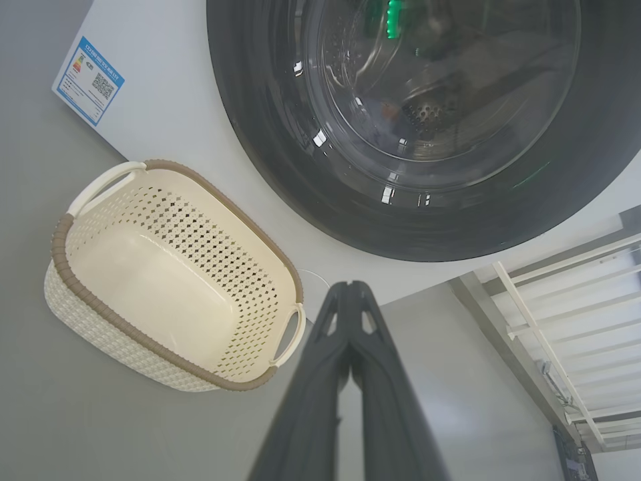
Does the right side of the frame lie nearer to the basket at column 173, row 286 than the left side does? No
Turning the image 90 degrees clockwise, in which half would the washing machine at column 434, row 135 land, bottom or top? Bottom
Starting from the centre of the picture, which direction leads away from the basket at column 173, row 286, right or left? Right
